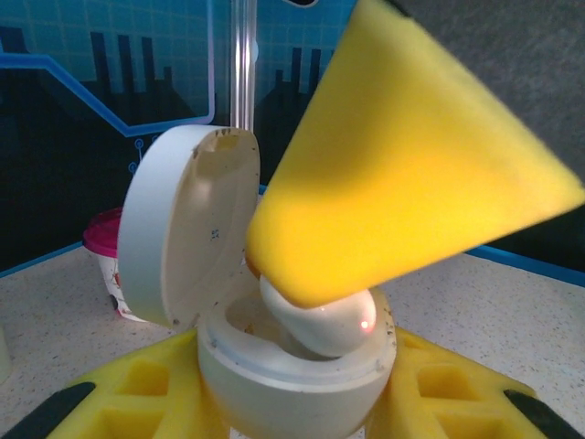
**Question:** Which is more close to camera, the glossy white earbud near (329, 320) or the point at (25, 234)?
**Answer:** the glossy white earbud near (329, 320)

**Question:** Is it the case that the point at (12, 262) lies farther from the camera than the white charging case near (292, 384)?
**Answer:** yep

**Question:** Tell me the distance from the camera to the point at (131, 348). Report lengths in cm.
**Answer:** ~36cm

**Question:** Which of these is closer to the viewer: the point at (77, 361) or the point at (226, 314)?
**Answer:** the point at (226, 314)

**Question:** Is it the point at (196, 289) or the point at (122, 109) that's closer to the camera?
**Answer:** the point at (196, 289)

